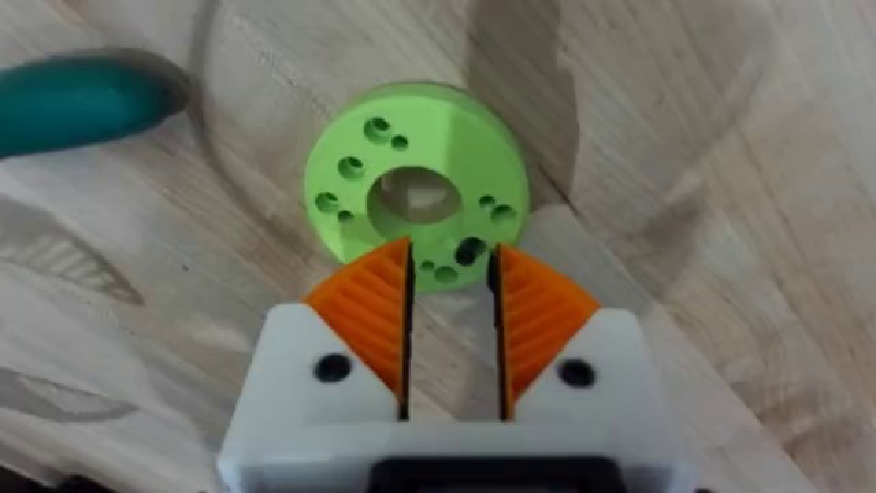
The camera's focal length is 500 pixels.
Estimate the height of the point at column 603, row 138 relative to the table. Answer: Its height is 0.0 cm.
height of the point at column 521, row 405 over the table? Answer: Its height is 13.1 cm.
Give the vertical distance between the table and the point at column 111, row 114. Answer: It's 2.8 cm up.
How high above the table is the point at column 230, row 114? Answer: It's 0.0 cm up.
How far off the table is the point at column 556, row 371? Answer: Its height is 12.3 cm.
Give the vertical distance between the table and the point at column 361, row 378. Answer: Its height is 12.7 cm.
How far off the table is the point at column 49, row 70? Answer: Its height is 2.3 cm.
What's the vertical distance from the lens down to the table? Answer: It's 18.5 cm up.
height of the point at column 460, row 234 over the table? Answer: It's 2.0 cm up.
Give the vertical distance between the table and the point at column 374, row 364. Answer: It's 12.2 cm up.
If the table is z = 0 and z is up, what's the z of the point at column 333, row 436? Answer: Its height is 14.0 cm.
